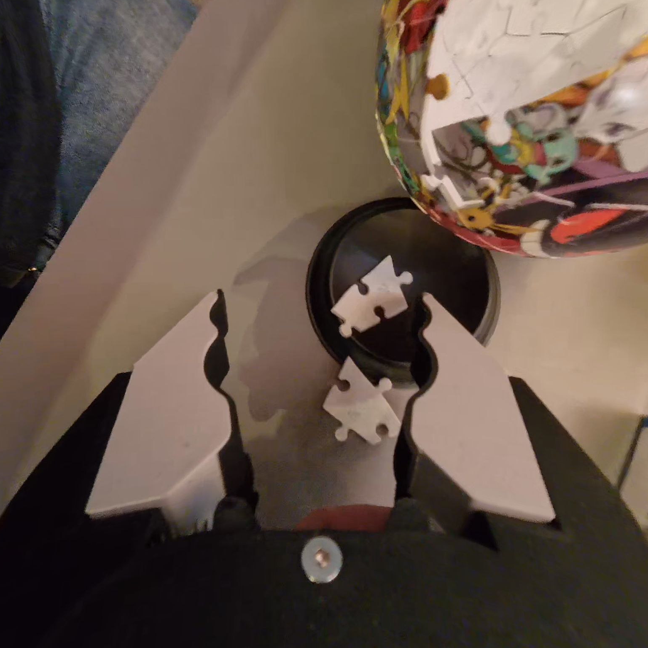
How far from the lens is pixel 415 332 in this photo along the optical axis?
12.8 cm

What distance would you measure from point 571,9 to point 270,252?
0.126m

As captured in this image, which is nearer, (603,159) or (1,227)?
(603,159)

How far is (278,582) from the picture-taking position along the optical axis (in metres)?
0.047

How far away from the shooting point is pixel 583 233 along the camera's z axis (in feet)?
0.279

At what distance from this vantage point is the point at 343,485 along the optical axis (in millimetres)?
151

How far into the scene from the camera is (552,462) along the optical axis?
0.225 ft

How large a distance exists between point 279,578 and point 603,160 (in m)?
0.096

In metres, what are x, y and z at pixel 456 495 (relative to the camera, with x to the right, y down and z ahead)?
(0.025, 0.032, 0.063)

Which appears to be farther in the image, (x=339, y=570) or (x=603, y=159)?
(x=603, y=159)

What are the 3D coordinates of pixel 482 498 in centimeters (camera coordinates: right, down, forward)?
(2.9, 3.2, 6.2)

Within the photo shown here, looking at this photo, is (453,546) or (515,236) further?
(515,236)

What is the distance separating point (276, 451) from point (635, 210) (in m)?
0.144

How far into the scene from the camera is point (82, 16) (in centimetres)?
19.4

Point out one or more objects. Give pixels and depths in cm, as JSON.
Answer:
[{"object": "black round stand", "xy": [462, 271], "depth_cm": 16.4}]

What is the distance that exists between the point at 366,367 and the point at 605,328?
0.115 metres

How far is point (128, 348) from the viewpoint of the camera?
0.512ft

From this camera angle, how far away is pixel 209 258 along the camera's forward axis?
0.163 m
